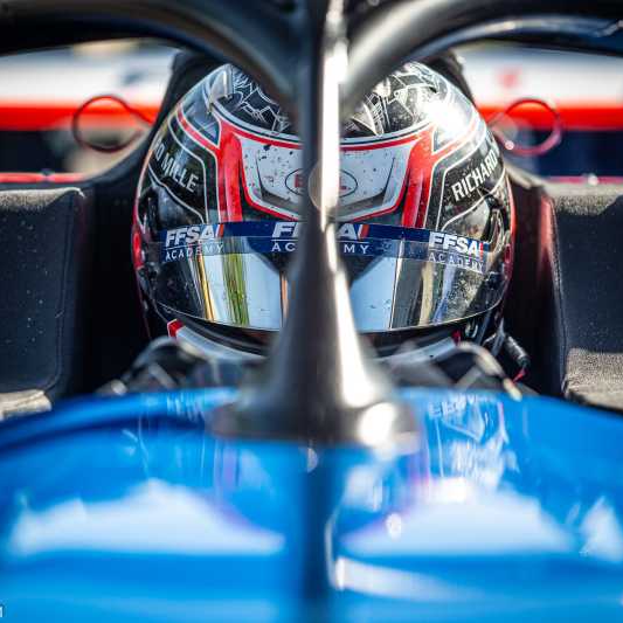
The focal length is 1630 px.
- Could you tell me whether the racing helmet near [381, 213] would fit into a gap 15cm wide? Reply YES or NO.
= NO
